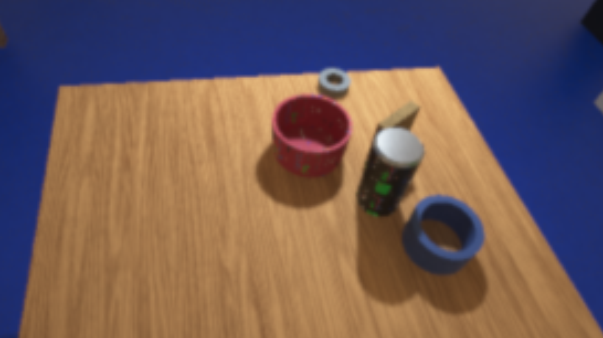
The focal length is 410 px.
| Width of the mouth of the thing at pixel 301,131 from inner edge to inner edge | 0.108 metres |
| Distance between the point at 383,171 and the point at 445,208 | 0.126 metres |
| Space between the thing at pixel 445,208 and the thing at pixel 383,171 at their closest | 0.022 metres |
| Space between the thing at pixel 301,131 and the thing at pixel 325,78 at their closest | 0.076 metres |
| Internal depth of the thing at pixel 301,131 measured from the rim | 0.061 metres |
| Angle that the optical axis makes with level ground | 51° |
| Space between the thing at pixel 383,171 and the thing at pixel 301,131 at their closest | 0.043 metres |
